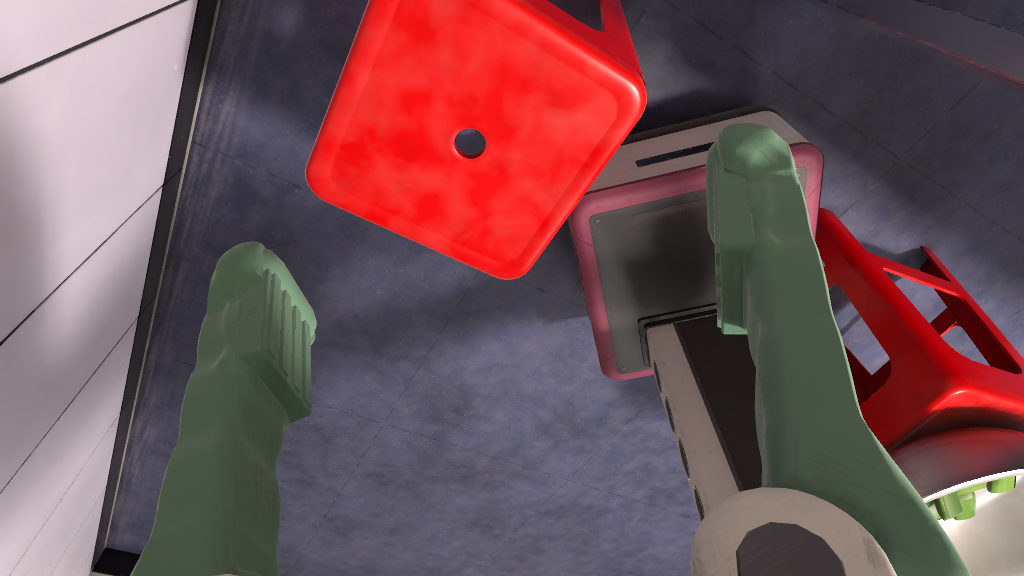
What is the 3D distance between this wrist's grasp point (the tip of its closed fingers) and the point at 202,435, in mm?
74

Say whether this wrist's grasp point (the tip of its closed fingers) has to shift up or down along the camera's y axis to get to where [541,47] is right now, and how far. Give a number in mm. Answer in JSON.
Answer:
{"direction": "up", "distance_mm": 205}

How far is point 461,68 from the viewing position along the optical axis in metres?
0.506

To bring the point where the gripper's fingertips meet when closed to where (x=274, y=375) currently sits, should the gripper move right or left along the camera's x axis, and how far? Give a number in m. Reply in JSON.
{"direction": "left", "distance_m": 0.042}

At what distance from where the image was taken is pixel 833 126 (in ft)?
3.350

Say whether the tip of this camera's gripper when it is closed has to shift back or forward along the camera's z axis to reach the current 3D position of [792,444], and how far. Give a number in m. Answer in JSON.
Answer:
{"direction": "back", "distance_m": 0.071}

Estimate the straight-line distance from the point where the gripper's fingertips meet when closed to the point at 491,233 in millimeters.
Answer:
483

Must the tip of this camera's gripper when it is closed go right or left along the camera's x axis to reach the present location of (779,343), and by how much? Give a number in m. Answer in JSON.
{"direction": "right", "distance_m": 0.042}

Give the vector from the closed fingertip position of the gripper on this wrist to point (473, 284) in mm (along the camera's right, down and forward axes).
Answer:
(-81, 5, 1086)

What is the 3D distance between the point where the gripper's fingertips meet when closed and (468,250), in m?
0.496

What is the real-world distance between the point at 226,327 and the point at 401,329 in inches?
47.39

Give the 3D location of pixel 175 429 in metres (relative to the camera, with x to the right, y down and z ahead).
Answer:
(-0.914, 0.384, 1.492)

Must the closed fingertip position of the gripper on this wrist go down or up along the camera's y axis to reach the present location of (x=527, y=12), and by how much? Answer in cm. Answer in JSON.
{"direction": "up", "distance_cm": 22.7}

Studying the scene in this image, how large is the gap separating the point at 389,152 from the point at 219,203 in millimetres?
695

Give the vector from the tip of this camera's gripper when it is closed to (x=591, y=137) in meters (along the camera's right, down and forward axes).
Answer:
(0.084, -0.138, 0.415)

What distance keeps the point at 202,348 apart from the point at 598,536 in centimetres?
201.9

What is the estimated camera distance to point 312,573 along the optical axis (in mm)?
2007

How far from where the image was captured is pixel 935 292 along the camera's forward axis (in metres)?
1.275

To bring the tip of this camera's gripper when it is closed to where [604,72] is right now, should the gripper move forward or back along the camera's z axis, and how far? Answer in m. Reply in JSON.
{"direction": "forward", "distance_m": 0.375}

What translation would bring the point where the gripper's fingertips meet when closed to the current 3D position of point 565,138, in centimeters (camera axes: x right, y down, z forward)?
(5.8, -13.7, 41.5)
